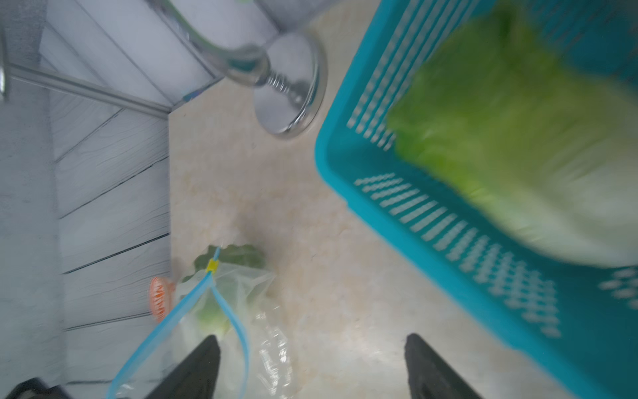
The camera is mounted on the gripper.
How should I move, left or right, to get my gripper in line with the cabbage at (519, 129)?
right

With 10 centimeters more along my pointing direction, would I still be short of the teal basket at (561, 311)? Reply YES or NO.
NO

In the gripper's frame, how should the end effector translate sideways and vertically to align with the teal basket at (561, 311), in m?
right: 0.171; down: 0.039

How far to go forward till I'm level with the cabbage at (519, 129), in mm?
74

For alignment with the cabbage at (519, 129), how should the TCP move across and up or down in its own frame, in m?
right: 0.118; up: 0.069

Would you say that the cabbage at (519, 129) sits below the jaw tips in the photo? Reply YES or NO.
NO

